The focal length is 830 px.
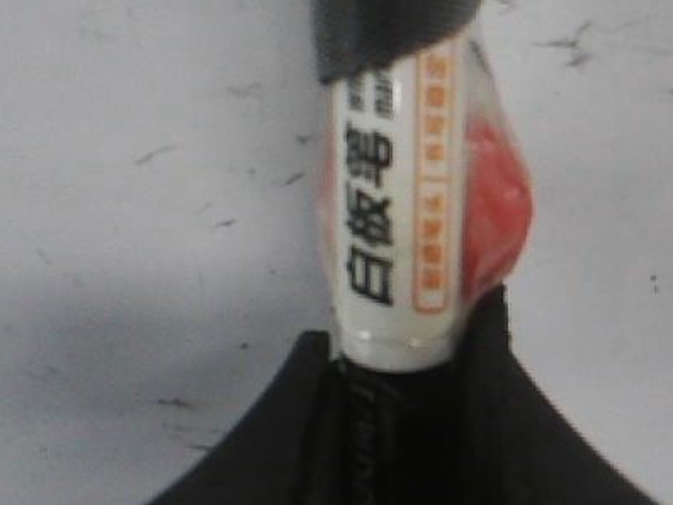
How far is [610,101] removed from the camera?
12.4 cm

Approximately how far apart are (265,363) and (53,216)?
46mm

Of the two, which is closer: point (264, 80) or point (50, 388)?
point (264, 80)

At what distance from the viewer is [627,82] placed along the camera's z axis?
4.81 inches

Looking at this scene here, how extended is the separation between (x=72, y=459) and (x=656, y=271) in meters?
0.12

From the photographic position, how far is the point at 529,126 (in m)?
0.13

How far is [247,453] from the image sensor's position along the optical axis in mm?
88

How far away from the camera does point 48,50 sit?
5.28 inches

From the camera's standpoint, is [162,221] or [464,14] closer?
[464,14]

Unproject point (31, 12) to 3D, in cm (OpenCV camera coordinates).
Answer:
(-4.7, -3.7, 13.1)

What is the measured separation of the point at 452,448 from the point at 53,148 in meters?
0.08

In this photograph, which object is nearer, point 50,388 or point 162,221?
point 162,221

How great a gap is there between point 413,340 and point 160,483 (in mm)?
105

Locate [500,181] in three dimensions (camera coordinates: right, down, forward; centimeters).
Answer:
(2.0, -0.9, 10.0)

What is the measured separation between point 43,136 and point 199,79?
0.03 m

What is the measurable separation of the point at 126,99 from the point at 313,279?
44 millimetres

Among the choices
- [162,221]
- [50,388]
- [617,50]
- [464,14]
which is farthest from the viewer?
[50,388]

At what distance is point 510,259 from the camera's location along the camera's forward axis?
10.7 cm

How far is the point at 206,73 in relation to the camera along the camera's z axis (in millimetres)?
132

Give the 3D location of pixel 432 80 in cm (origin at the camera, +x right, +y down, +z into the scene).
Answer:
(1.0, -1.8, 8.5)

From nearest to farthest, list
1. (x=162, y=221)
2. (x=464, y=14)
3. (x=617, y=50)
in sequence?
1. (x=464, y=14)
2. (x=617, y=50)
3. (x=162, y=221)

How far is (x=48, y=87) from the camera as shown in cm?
13.8

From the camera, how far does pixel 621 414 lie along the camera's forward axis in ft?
0.51
